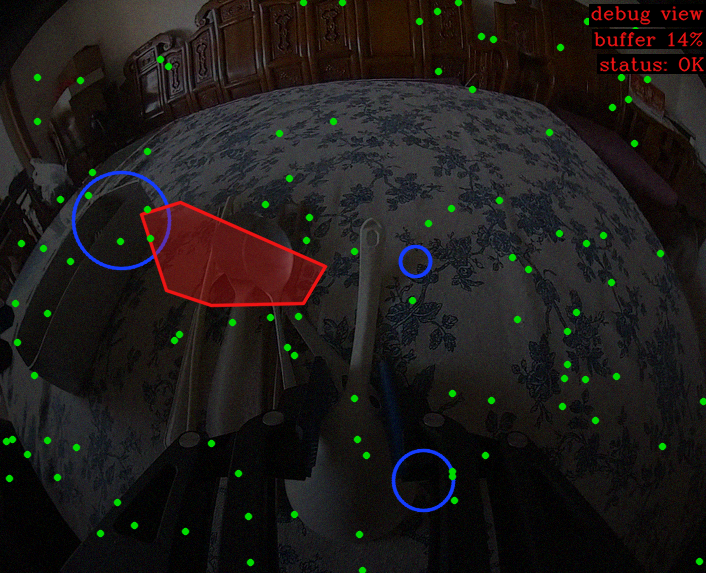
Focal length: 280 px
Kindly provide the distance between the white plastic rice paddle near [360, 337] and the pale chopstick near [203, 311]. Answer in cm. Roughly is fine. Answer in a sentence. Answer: I'd say 10 cm.
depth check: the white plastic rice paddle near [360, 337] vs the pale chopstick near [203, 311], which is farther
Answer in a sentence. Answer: The pale chopstick is farther.
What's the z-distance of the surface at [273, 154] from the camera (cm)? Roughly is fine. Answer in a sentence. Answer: I'd say 28 cm.
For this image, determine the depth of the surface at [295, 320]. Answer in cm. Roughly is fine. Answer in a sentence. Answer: It's 15 cm away.
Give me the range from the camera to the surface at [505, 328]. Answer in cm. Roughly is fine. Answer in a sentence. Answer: It's 13 cm away.
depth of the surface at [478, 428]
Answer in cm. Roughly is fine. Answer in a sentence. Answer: It's 11 cm away.
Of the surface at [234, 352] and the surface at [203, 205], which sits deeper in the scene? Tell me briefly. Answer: Farther: the surface at [203, 205]
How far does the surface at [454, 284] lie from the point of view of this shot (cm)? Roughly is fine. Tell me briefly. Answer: Looks like 15 cm.
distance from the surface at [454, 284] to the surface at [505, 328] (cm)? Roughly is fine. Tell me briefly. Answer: Approximately 4 cm.
